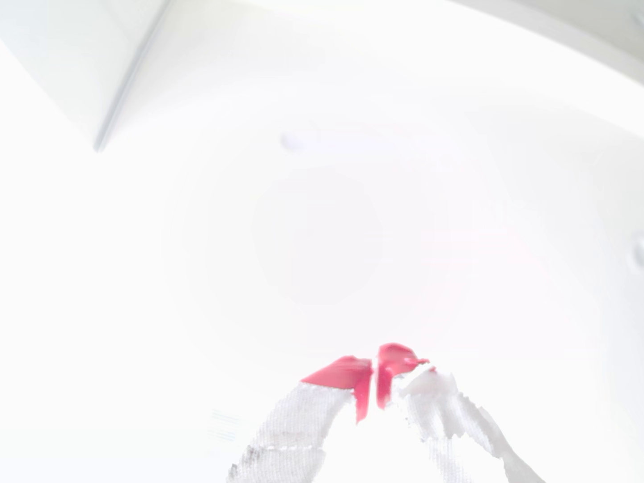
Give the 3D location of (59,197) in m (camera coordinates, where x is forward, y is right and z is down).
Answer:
(0.205, -0.109, -0.019)

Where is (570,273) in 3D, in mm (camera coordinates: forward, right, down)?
(210, 104, 13)

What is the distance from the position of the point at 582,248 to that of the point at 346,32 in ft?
0.442

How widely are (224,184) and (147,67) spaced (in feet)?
0.201

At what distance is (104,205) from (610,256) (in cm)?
21.4

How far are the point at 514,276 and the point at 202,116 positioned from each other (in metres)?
0.141

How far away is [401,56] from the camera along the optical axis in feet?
0.723

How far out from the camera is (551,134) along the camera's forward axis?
0.706 ft

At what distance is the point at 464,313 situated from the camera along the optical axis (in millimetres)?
208

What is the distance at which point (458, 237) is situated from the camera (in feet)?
0.693

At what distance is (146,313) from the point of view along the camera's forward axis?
0.678 ft

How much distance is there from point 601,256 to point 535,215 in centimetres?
3.7

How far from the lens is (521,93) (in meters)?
0.219

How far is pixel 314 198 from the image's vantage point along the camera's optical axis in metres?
0.212

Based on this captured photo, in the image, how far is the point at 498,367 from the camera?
20.5 cm

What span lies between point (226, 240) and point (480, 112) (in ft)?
0.379

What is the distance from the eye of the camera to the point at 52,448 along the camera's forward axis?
0.200 metres

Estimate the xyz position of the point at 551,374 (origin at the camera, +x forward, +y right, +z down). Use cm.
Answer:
(20.5, 9.5, 5.5)
